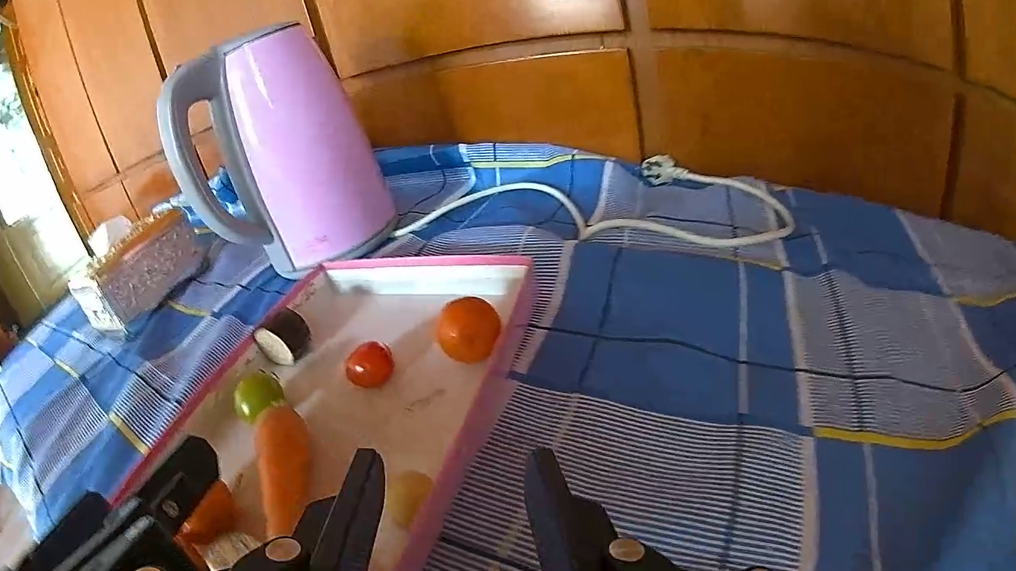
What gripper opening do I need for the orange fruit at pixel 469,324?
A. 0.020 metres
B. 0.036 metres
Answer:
B
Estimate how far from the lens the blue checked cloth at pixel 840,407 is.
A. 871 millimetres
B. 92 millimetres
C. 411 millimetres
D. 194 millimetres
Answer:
D
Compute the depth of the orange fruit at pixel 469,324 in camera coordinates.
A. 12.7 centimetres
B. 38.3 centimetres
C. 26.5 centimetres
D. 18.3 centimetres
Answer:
C
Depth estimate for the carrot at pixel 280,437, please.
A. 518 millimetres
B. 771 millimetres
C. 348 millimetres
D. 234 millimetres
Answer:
D
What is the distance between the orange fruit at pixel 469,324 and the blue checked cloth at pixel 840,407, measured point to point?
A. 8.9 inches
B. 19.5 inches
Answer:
A
